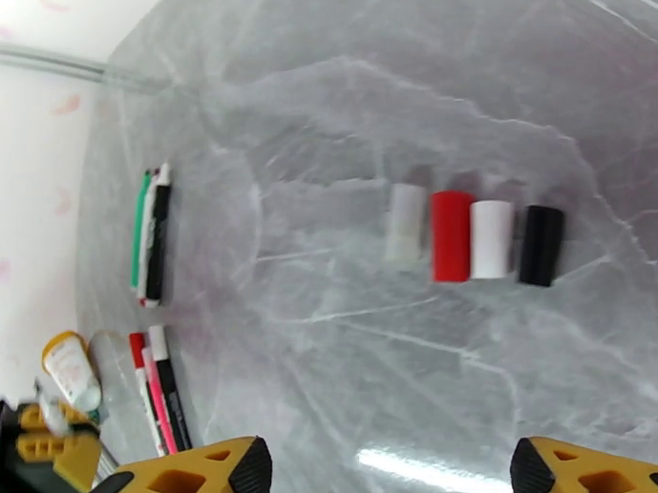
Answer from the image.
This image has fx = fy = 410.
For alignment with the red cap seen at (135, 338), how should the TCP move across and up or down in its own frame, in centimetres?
left 26.3 centimetres and down 14.7 centimetres

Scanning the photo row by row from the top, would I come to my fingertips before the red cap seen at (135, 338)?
no

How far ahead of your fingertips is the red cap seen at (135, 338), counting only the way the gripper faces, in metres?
0.215 metres

